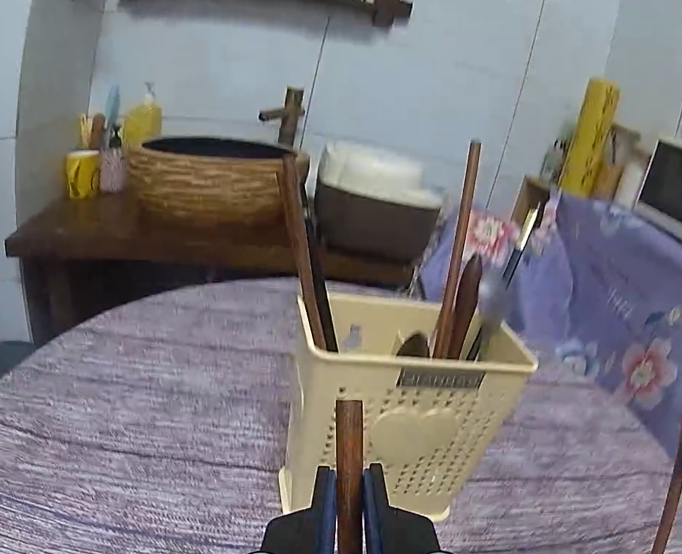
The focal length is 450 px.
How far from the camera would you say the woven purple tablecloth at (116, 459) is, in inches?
11.8 in.
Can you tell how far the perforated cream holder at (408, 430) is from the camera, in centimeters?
24.9 cm.
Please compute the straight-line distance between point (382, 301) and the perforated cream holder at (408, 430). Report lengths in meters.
0.085 m.
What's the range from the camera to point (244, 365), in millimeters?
447 mm.
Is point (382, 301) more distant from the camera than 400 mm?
No.
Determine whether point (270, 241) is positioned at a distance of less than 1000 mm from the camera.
Yes.
